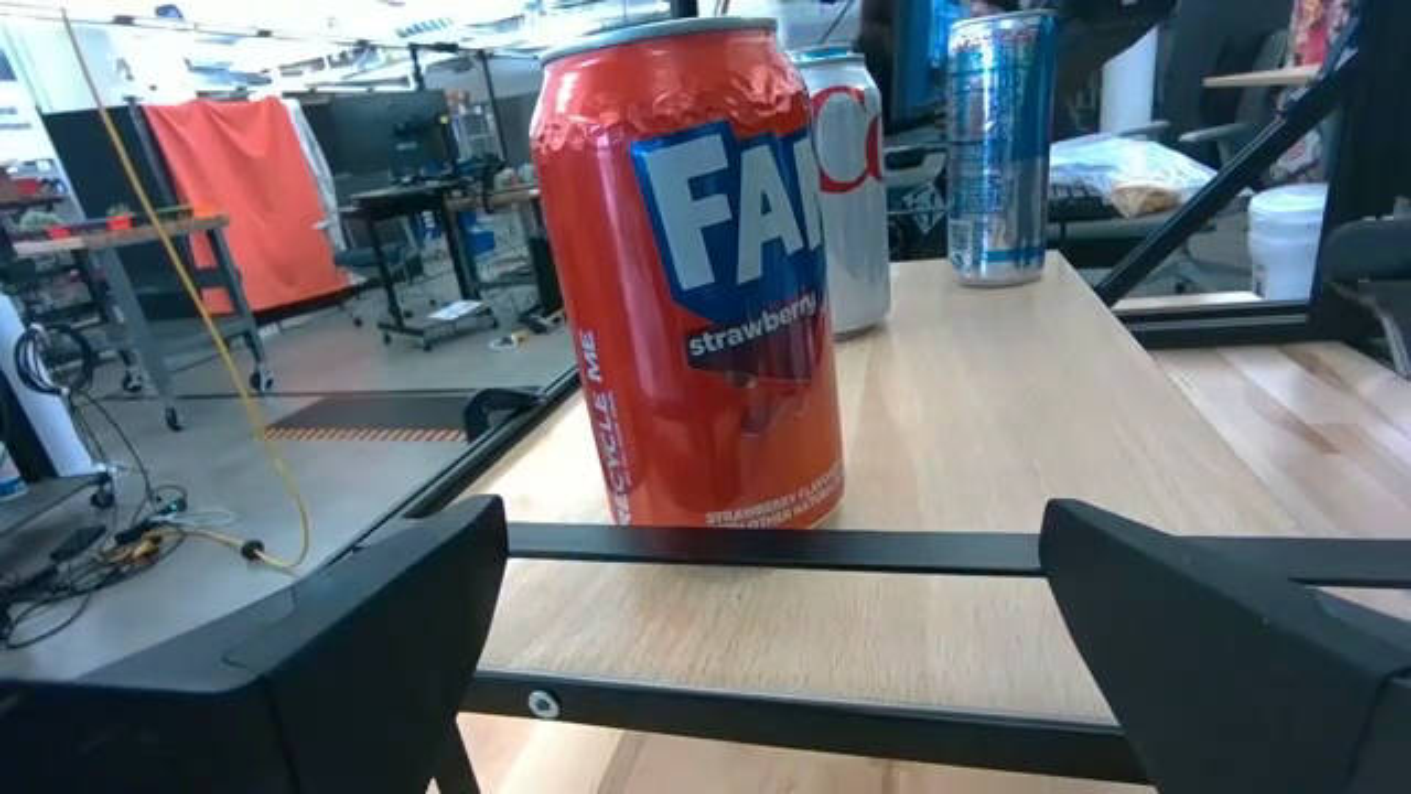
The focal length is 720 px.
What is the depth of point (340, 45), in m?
5.08
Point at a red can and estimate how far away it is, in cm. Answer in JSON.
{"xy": [669, 131], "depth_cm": 16.6}
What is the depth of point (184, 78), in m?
4.89
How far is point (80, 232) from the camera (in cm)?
344.2
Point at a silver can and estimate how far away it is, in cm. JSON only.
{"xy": [1002, 45], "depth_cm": 36.8}
